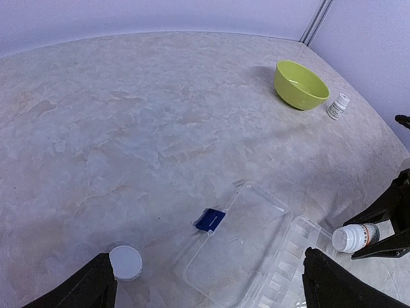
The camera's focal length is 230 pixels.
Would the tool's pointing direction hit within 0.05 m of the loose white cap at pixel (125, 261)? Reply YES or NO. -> NO
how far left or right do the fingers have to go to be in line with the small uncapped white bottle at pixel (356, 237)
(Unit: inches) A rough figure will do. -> right by 6 in
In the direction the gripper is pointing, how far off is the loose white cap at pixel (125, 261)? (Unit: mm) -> about 45 mm
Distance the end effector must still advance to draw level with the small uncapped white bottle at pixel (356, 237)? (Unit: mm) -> about 70 mm
